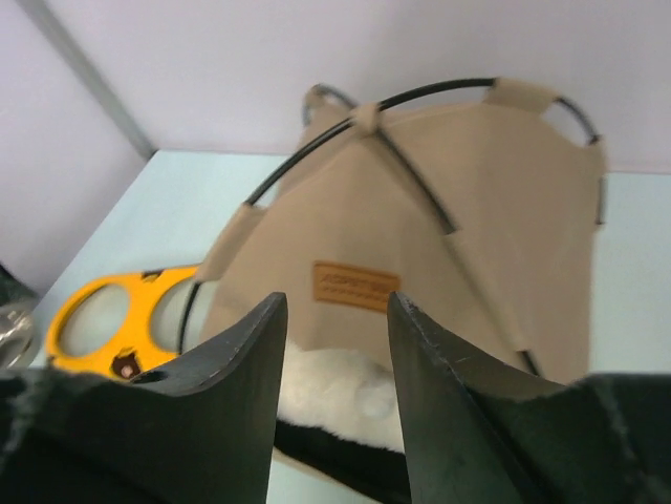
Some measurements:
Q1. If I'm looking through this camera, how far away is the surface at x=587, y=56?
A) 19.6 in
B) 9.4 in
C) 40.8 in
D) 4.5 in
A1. A)

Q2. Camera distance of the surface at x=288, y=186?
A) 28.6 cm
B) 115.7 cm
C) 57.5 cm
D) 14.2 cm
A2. A)

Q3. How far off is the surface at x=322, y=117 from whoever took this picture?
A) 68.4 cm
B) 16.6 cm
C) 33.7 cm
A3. C)

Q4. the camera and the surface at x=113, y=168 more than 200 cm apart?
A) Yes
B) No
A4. B)

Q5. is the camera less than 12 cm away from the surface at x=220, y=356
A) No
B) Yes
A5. B)

